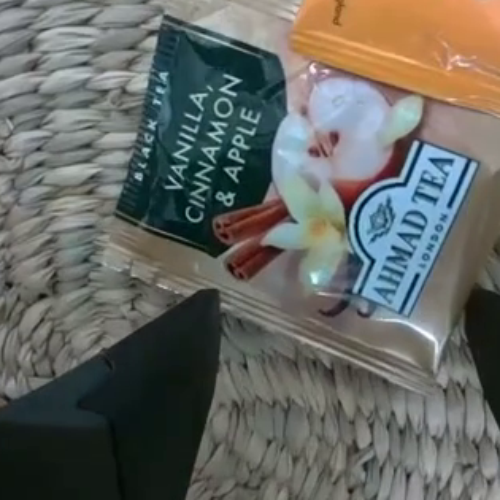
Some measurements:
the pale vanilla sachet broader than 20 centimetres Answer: no
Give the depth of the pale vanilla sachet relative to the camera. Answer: 9.9 centimetres
